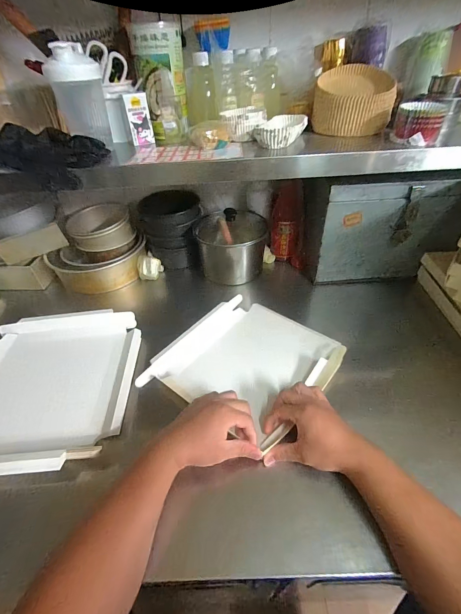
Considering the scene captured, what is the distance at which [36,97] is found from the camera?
22.85 inches

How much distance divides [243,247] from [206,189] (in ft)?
0.683

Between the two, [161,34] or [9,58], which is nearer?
[161,34]

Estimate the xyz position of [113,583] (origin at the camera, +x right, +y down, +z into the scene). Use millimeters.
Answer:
(-124, 293, 308)

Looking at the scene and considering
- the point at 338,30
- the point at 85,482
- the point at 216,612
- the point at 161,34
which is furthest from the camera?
the point at 216,612

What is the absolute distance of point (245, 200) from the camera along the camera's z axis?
78.7cm

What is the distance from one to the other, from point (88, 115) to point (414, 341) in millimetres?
833

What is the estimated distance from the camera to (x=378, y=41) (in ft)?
1.904

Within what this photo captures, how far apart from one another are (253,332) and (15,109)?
65.8 cm

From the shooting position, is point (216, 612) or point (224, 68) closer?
point (224, 68)

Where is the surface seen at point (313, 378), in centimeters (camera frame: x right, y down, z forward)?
(15.0, 12.9, 52.5)

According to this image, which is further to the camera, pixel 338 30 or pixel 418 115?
pixel 338 30

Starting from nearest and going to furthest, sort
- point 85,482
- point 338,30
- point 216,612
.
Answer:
1. point 85,482
2. point 338,30
3. point 216,612

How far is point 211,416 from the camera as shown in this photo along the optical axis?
418 mm

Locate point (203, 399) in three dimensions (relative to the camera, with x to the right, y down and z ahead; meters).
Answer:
(-0.043, 0.147, 0.462)

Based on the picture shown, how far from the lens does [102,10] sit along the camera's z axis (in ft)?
1.983

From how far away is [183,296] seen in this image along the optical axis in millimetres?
844

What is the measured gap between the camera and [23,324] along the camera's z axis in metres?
0.636

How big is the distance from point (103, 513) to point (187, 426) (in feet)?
0.434

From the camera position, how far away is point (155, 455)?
0.378 metres

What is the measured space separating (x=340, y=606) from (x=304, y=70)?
1.373 m

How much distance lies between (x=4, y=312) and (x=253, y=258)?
65.8 centimetres

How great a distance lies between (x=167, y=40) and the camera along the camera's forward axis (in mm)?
541
